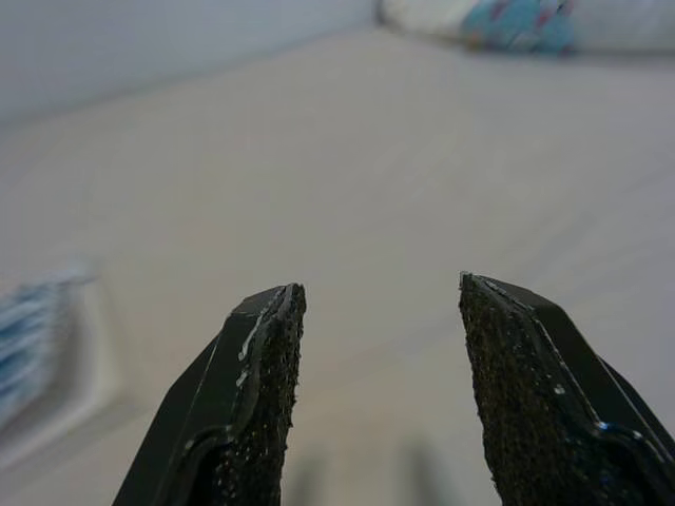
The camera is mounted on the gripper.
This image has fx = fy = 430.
Does the surface at (95, 395) fall at a range of less than 4.6 inches from the camera?
1. Yes 2. No
2.
Does the surface at (273, 353) fall at a range of less than 2 inches from the camera?
1. No 2. Yes
1.
Does the surface at (463, 233) fall at a range of less than 5 inches from the camera?
1. No 2. Yes
1.
Does the surface at (113, 297) fall at a range of less than 6 inches from the camera?
1. No 2. Yes
1.
Does the surface at (387, 210) fall at a range of less than 30 inches from the camera?
1. Yes 2. No
1.
Does the surface at (486, 219) fall at a range of less than 20 inches from the camera?
1. Yes 2. No
1.
How far is the surface at (267, 384) from me, looking through this camera?
1. 5.9 inches 2. 2.9 inches 3. 1.4 inches
2.
